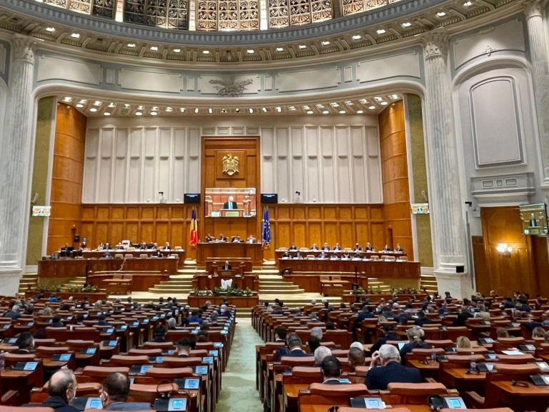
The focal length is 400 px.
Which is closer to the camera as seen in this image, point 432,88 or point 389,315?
point 389,315

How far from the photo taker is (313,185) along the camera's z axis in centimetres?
1930

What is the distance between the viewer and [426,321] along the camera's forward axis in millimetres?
6678

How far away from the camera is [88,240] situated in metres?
17.6

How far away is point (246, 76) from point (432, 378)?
16.0 m

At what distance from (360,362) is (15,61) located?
626 inches

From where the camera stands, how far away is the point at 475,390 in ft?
12.5

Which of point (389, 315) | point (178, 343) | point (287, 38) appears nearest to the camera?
point (178, 343)

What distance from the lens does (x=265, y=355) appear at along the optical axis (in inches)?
187

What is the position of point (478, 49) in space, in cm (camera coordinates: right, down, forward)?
(663, -511, 1425)

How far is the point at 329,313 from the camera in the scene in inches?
330

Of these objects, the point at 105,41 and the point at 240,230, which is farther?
the point at 240,230

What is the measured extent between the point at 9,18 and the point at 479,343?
1646 cm

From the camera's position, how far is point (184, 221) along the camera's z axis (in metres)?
18.5

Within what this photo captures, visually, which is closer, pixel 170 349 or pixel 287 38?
pixel 170 349

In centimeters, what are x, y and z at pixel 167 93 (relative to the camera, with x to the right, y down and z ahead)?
(-465, -483, 1718)

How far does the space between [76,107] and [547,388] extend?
722 inches

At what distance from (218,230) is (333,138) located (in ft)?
22.6

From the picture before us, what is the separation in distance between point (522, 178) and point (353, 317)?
856cm

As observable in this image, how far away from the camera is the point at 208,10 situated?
58.7 feet

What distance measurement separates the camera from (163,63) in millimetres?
17143

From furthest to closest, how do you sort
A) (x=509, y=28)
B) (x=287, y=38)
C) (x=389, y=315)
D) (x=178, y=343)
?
(x=287, y=38), (x=509, y=28), (x=389, y=315), (x=178, y=343)

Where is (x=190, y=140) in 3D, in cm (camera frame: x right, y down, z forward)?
(-406, -311, 1906)
